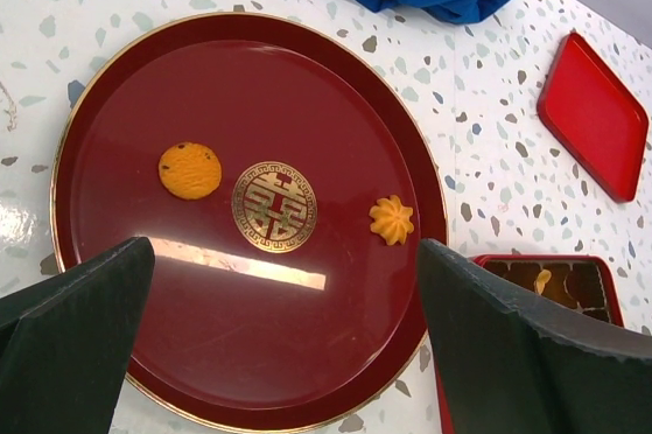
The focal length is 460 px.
[request] Working left-to-right across the frame, which of the flower-shaped cookie at x=390, y=215 and the round cookie at x=188, y=166 gets handled last, the flower-shaped cookie at x=390, y=215 or the round cookie at x=188, y=166?
[reply] the flower-shaped cookie
[request] If the round cookie at x=188, y=166 swapped spots with whatever lies at the centre of the frame, would the round cookie at x=188, y=166 head left or right?
[reply] right
[request] If you listed the objects in the order a Hebrew reader scans a line, which comes last, the flower-shaped cookie at x=390, y=215 or the gold emblem?
[reply] the gold emblem
